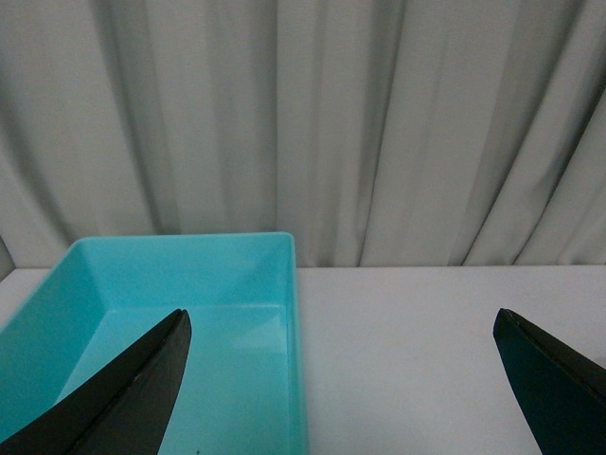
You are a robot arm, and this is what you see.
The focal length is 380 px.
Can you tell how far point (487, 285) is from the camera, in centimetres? 51.9
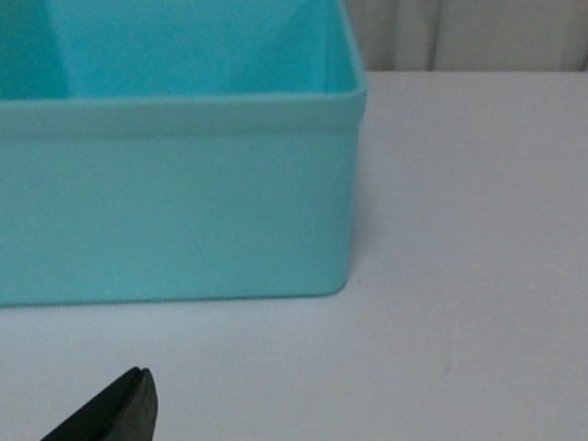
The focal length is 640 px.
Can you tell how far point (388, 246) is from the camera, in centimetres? 38.9
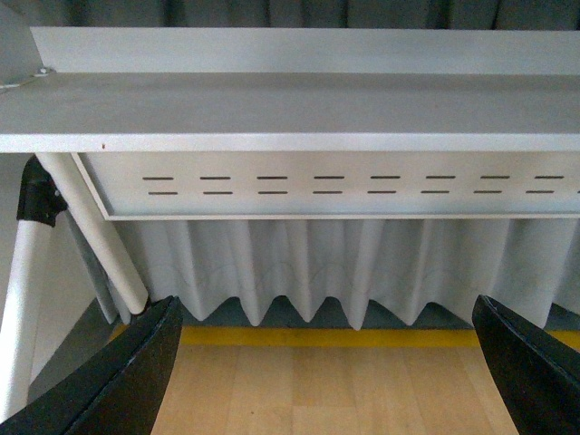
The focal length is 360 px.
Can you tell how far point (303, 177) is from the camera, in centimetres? 51.8
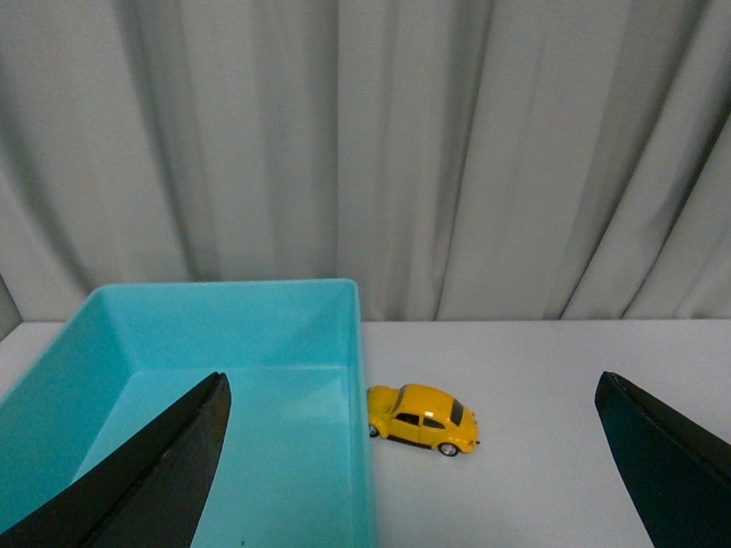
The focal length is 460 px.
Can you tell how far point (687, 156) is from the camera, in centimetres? 44.0
